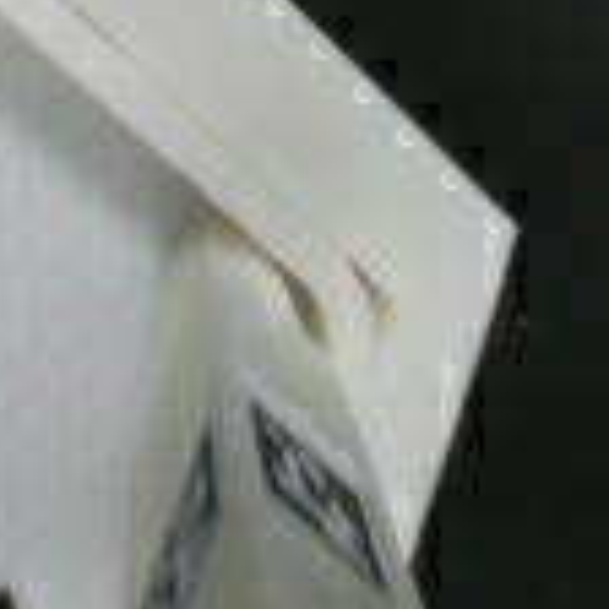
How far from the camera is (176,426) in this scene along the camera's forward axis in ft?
0.471

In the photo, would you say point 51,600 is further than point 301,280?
Yes

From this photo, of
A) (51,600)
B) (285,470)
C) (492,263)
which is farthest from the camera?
(51,600)

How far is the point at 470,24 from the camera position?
205mm

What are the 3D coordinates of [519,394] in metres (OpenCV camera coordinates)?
(0.056, 0.013, 0.222)

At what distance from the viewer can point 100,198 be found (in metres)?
0.194

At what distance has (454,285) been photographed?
184 mm

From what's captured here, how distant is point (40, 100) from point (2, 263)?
0.023 meters

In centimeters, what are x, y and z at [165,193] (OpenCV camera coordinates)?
(-3.2, -1.4, 19.6)

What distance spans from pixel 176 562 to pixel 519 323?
0.407 feet

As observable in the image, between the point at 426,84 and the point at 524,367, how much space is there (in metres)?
0.050

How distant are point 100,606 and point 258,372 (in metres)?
0.086

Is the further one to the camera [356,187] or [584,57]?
[584,57]

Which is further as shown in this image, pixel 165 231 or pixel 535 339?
pixel 535 339

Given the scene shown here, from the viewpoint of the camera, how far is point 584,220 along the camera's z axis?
0.714ft

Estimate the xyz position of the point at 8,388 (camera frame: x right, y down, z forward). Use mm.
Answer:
(-67, 11, 197)

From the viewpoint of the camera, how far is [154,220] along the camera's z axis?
19.7 cm

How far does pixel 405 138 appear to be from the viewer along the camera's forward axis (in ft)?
0.581

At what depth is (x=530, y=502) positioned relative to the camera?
0.747ft

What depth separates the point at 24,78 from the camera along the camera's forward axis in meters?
0.187

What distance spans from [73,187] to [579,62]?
123 mm

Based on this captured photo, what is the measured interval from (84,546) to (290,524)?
11.0 centimetres

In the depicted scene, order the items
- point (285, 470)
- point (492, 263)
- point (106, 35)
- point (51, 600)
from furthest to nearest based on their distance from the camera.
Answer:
point (51, 600) > point (492, 263) > point (106, 35) > point (285, 470)
